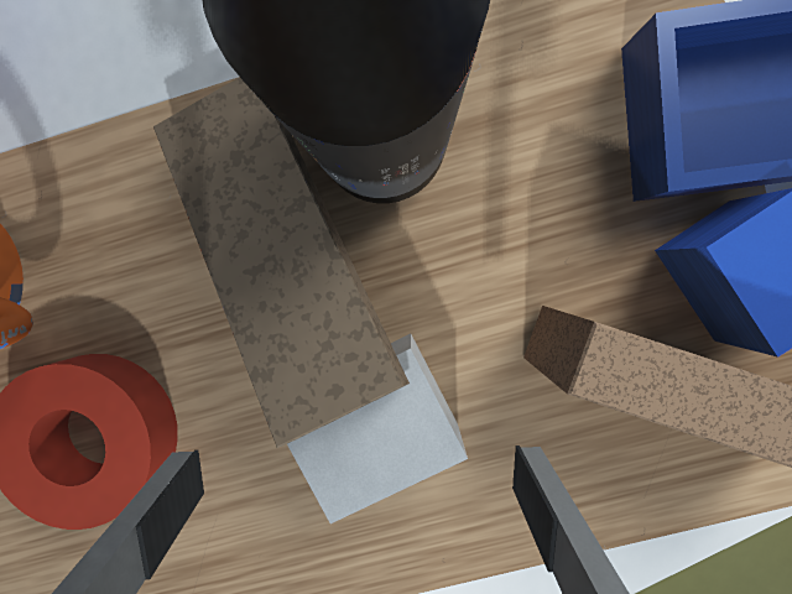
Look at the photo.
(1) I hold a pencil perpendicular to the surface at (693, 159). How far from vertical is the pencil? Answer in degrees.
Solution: 0°.
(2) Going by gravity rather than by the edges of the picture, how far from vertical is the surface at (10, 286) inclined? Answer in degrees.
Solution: 2°.
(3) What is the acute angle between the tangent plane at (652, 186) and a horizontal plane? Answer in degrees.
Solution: 90°.
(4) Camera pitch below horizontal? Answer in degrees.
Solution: 85°.
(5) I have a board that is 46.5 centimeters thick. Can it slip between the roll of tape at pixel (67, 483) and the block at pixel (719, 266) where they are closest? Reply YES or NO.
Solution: NO.
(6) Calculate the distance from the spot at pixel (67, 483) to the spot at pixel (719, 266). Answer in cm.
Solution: 26.2 centimeters.
